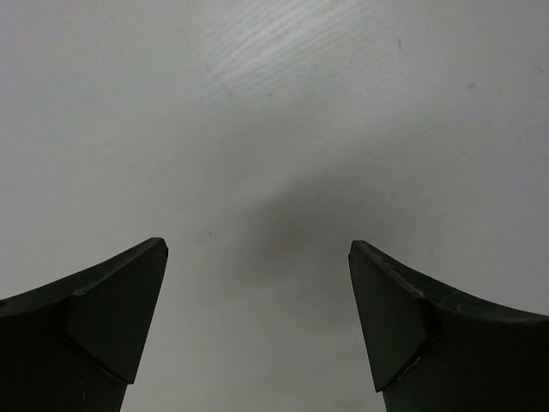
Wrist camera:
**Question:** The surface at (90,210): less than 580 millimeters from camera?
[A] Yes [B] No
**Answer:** A

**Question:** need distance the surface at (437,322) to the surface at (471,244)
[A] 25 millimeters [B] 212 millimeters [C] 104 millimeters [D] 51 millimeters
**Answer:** B

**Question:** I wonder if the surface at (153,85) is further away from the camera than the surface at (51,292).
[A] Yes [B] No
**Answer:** A

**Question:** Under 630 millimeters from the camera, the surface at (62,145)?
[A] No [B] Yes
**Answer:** B

